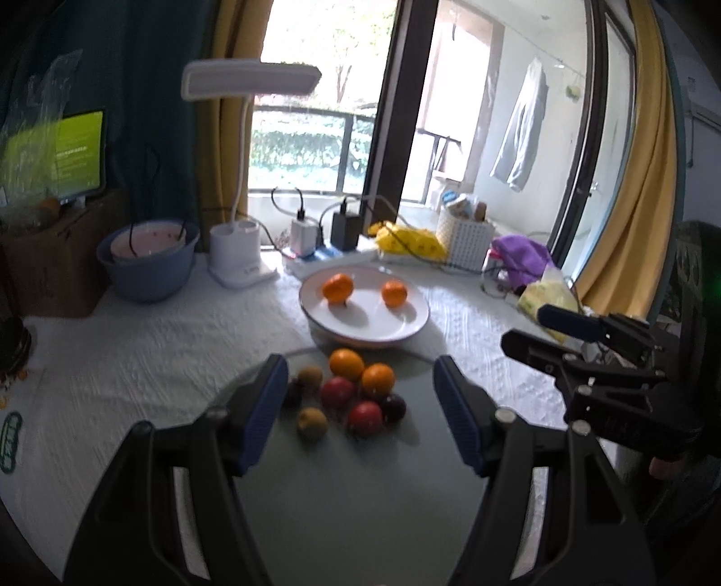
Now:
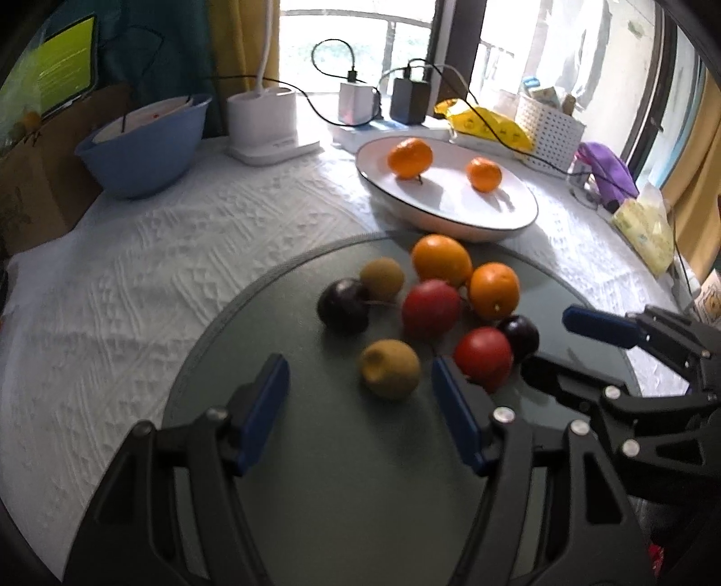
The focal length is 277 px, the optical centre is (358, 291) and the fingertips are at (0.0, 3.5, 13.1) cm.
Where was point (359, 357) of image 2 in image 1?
[296, 417]
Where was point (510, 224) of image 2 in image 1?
[402, 335]
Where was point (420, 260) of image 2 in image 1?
[333, 366]
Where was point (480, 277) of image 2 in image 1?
[367, 373]
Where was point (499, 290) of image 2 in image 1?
[378, 380]
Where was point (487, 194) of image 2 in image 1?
[395, 308]
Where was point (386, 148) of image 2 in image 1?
[321, 282]
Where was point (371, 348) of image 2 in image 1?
[302, 412]
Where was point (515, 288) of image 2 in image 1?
[390, 378]
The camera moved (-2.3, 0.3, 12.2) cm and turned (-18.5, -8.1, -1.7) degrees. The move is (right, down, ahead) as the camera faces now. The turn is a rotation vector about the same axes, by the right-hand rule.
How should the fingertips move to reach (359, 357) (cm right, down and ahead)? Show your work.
Same point in image 1: (296, 417)
Lens distortion: too large to triangulate
Depth by eye ~ 13.4 cm
Right of the camera = (x - centre x) * depth / focal length = (359 - 358) * 13.4 / 277 = 0.0 cm
Down from the camera = (y - centre y) * depth / focal length = (357 - 291) * 13.4 / 277 = 3.2 cm
From the fingertips = (right, down, depth) - fingertips = (0.0, 3.2, 13.4) - (0.0, 3.5, 13.1) = (0.0, -0.3, 0.3) cm
Would closing now pinch that exact spot? yes
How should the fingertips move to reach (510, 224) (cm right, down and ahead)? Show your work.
Same point in image 1: (402, 335)
Lens distortion: too large to triangulate
Depth by eye ~ 21.7 cm
Right of the camera ~ 13.7 cm
Down from the camera ~ -6.0 cm
From the fingertips = (right, down, depth) - fingertips = (13.7, -6.0, 21.7) - (0.0, 3.5, 13.1) = (13.7, -9.5, 8.6) cm
Would closing now pinch that exact spot? no
